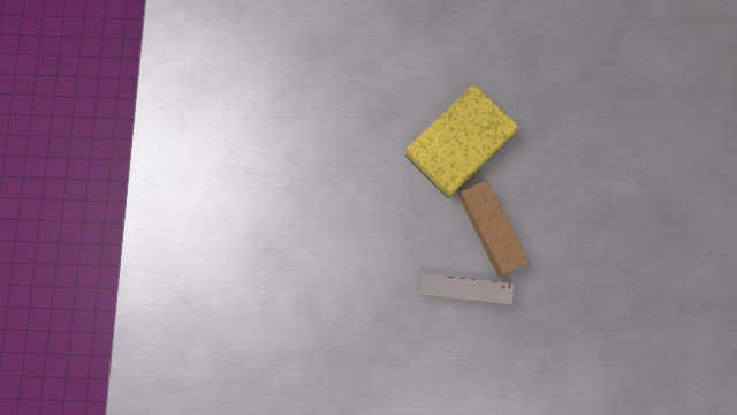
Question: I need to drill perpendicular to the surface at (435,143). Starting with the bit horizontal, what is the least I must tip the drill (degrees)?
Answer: 90

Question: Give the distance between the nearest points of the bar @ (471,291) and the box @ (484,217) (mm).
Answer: 5

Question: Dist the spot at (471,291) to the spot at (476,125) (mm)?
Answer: 152

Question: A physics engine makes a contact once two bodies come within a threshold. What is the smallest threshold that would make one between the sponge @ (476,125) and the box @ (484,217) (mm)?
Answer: 4

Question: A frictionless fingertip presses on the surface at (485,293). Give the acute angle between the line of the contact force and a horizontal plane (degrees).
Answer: 90

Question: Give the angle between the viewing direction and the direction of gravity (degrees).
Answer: 10

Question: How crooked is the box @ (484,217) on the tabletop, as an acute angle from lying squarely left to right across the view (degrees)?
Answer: 65

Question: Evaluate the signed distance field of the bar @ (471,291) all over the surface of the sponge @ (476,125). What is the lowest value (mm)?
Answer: 75

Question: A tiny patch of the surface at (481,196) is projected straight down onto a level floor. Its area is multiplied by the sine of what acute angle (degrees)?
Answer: 90

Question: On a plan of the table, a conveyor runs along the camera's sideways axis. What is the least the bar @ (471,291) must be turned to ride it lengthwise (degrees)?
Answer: 6

